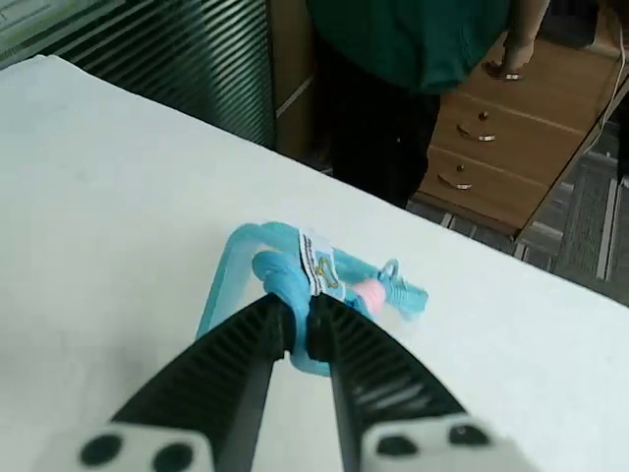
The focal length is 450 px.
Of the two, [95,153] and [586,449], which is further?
[95,153]

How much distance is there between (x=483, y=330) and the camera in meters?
0.425

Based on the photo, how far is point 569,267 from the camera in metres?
1.356

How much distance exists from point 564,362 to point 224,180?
0.393m

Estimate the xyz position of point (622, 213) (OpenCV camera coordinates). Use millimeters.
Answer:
(1047, -53, 1492)

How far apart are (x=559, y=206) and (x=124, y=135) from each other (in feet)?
4.709

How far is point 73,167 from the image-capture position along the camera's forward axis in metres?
0.504

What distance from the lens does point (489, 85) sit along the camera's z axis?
115.8 centimetres

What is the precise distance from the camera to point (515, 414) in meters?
0.382

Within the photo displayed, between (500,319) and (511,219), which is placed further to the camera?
(511,219)

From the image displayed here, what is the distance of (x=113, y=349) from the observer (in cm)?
40.1

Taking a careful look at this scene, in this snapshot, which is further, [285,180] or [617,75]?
[617,75]

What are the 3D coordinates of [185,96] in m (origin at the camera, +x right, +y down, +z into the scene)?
(-0.264, -0.281, 0.942)

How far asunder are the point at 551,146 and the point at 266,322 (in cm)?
128.3

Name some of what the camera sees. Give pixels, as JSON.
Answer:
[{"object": "small white label", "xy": [320, 265]}]

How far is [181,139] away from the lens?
0.547 meters

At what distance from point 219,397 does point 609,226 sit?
1.692 metres

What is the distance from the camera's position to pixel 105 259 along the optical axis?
0.454 m
